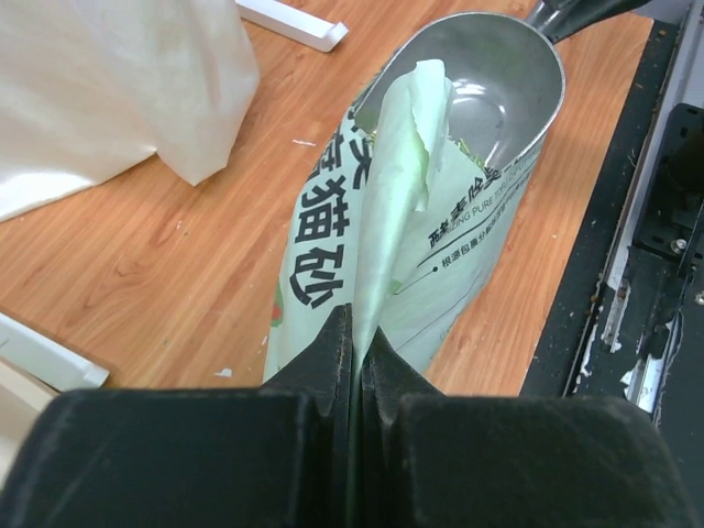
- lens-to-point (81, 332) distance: 381 millimetres
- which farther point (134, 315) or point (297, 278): Point (134, 315)
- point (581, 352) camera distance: 371 millimetres
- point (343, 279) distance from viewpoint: 163 millimetres
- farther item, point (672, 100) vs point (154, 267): Point (672, 100)
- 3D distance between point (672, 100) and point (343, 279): 528 millimetres
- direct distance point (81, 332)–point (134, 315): 48 millimetres
